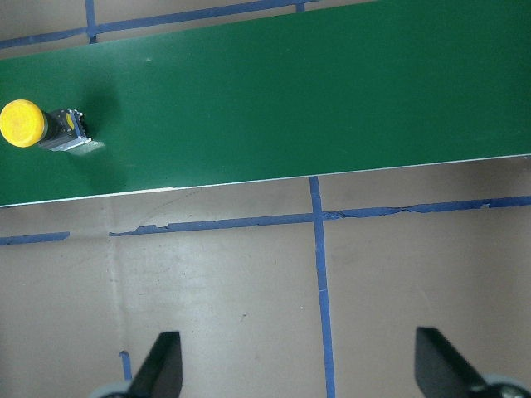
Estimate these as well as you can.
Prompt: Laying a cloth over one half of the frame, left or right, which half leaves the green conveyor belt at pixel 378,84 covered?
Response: right

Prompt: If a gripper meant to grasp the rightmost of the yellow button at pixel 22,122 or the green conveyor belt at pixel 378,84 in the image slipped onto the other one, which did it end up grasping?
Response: the yellow button

